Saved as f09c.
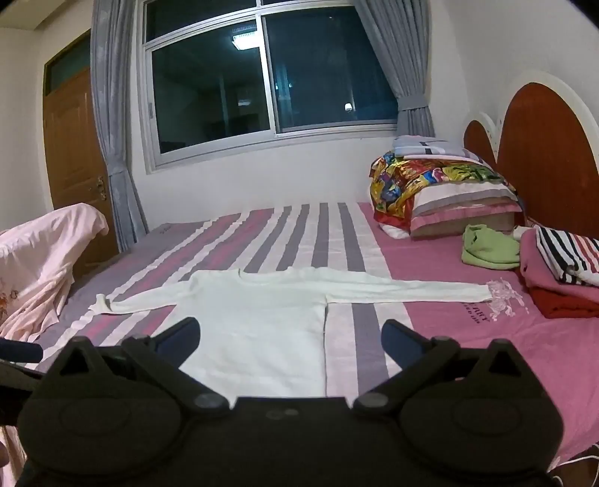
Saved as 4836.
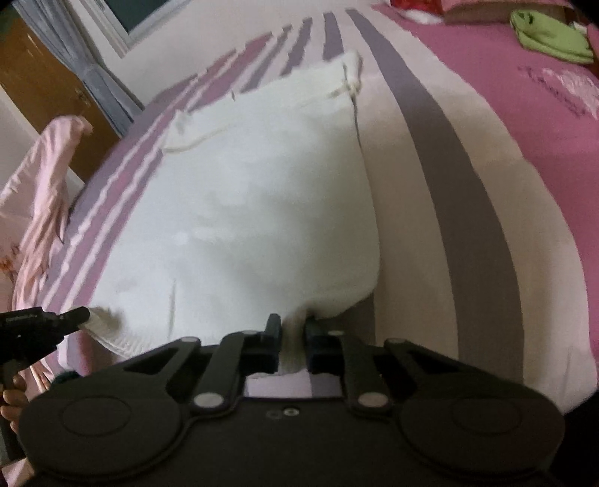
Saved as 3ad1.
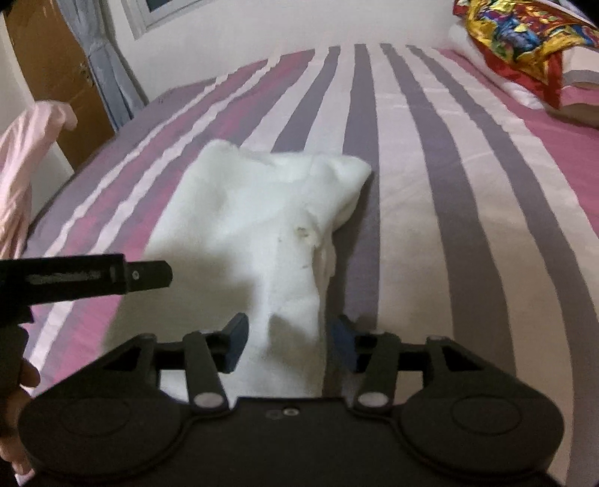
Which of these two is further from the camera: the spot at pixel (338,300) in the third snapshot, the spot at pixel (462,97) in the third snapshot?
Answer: the spot at pixel (462,97) in the third snapshot
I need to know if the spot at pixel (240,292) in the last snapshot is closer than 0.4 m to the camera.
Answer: yep
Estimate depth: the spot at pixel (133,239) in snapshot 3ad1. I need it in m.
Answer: approximately 0.32 m
